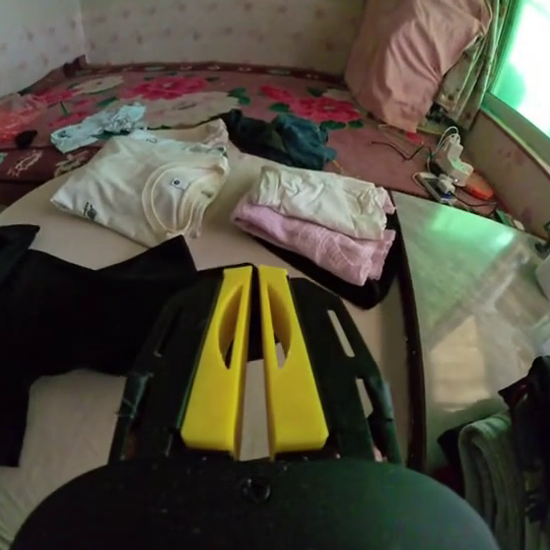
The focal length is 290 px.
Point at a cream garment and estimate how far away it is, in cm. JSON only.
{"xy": [356, 208], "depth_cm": 64.6}
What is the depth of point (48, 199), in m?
0.728
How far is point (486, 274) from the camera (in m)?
0.553
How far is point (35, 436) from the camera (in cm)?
35.1
